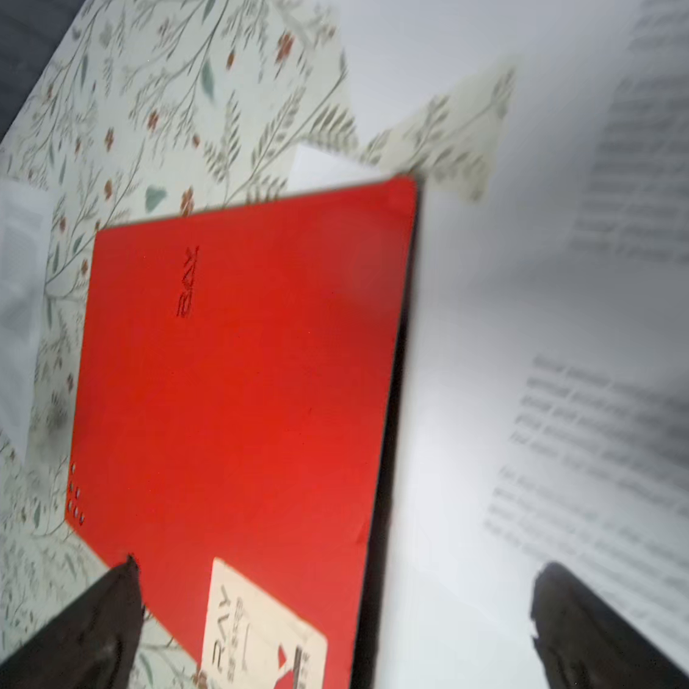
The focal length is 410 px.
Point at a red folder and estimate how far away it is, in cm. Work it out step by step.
Pixel: (245, 307)
Endpoints: (195, 658), (258, 205)
Apparent size = sqrt((258 - 195)^2 + (658 - 205)^2) = 457 px
Actual size ≈ 25.4 cm
Depth = focal length * actual size / apparent size = 410 * 25.4 / 457 = 22.8 cm
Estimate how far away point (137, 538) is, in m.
0.30
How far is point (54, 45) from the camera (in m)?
0.49
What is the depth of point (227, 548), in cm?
23.4
